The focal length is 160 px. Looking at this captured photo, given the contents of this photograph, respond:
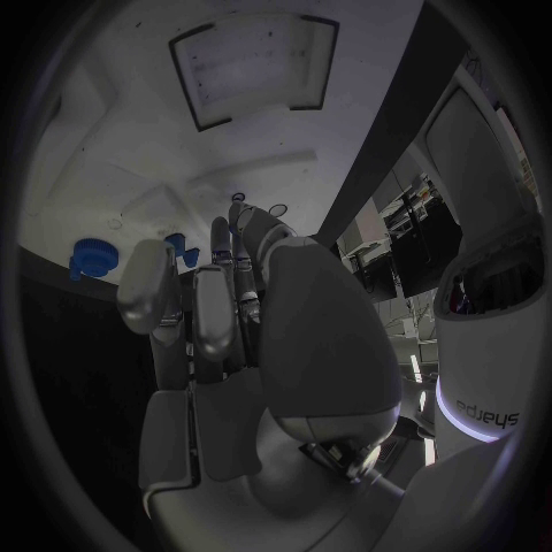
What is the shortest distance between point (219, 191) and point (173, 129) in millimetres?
56

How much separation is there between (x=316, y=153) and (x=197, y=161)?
96mm

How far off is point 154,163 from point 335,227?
0.280 metres

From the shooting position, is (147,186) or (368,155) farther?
(368,155)

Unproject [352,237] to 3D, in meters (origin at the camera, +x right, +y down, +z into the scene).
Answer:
(0.729, -0.278, 1.285)

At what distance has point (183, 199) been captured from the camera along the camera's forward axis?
11.4 centimetres

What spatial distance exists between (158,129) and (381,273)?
1.685 meters

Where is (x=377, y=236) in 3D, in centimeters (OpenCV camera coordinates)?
(101.8, -30.4, 127.5)

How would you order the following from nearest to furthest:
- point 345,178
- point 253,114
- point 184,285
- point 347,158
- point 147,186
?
point 253,114 → point 147,186 → point 347,158 → point 345,178 → point 184,285

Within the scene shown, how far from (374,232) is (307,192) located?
58.05 inches

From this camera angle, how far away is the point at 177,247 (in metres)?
0.144

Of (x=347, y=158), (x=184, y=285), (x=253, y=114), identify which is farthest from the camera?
(x=184, y=285)

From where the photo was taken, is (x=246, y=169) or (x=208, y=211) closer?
(x=246, y=169)

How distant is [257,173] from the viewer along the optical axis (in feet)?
0.370

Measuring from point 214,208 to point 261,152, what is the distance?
61mm

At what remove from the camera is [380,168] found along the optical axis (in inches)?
5.74

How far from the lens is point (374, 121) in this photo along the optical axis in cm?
8.8

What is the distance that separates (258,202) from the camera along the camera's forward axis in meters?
0.147

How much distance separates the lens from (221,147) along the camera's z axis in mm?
90

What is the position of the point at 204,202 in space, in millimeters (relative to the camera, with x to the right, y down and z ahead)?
(-61, -52, 124)

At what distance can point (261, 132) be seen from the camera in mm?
88

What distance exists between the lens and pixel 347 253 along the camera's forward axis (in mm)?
1361
